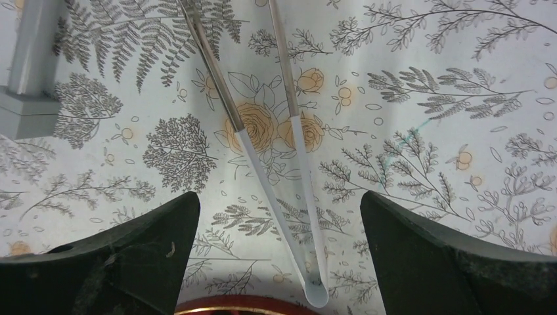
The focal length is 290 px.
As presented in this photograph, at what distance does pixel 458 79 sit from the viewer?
198mm

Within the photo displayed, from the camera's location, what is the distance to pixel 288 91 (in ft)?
0.684

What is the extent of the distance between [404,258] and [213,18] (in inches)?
7.65

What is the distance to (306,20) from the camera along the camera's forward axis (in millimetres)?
198

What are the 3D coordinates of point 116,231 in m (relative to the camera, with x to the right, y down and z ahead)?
(-0.053, 0.023, 0.091)

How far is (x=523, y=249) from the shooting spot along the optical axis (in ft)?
0.712

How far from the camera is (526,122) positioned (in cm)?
19.9

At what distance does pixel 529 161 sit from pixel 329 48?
0.548ft

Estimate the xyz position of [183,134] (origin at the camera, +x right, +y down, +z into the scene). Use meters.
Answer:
(-0.076, -0.021, 0.221)

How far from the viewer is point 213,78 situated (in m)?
0.211

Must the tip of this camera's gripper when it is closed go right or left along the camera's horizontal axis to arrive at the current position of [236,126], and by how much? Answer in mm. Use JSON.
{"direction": "left", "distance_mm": 33}

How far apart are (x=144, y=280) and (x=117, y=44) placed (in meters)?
0.193

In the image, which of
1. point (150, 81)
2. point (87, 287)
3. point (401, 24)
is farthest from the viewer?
point (150, 81)

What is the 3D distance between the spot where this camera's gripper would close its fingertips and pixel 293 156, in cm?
7.2

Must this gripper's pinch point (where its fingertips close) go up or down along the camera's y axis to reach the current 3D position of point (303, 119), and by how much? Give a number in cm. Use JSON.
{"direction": "up", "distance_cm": 4.9}

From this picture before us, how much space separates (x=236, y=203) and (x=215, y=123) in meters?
0.065

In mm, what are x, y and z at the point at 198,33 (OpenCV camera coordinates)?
(-60, -93, 205)

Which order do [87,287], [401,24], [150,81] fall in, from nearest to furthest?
[87,287] < [401,24] < [150,81]

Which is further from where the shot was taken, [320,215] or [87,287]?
[320,215]

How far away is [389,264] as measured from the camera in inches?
4.31

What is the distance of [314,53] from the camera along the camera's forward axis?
20.2 cm

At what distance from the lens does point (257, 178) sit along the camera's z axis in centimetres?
22.3

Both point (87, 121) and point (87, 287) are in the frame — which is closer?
point (87, 287)

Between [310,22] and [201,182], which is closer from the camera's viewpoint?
[310,22]

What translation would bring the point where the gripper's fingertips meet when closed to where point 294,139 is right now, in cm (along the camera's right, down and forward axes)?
(1.1, -3.4, 6.5)

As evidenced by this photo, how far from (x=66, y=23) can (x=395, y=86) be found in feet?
0.815

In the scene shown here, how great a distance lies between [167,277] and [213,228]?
12.9cm
